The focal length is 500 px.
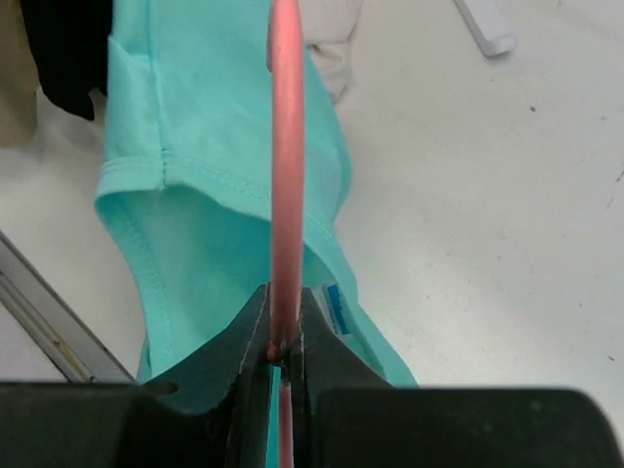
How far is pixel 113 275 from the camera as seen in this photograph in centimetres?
49.0

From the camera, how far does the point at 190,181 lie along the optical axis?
20.0 centimetres

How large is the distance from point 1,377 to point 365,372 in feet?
1.607

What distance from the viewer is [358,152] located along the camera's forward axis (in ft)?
1.740

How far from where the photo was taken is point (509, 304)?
46.0 centimetres

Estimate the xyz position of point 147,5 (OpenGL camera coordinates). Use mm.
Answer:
(-70, 97, -210)

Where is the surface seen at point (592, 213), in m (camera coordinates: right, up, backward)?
(0.278, 0.021, -0.490)

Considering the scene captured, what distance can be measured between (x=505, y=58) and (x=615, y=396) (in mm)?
372

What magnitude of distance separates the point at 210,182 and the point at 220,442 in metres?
0.144

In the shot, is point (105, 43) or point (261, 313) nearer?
point (261, 313)

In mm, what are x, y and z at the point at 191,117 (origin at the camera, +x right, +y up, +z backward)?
(-52, 50, -213)

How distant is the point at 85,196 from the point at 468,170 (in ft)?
1.333

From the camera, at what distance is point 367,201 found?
0.508 meters

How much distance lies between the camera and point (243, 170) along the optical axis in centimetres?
21.1

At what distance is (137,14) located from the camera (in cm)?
20.9

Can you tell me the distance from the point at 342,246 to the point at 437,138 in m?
0.160

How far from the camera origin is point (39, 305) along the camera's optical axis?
1.593 ft

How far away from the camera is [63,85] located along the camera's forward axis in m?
0.471

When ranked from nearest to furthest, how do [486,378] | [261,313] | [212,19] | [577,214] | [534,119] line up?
[261,313], [212,19], [486,378], [577,214], [534,119]

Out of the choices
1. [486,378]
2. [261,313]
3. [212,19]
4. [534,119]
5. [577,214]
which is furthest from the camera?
[534,119]

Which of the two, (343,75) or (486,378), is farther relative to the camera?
(343,75)

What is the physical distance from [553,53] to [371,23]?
21.3 centimetres

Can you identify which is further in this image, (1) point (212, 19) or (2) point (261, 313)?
(1) point (212, 19)
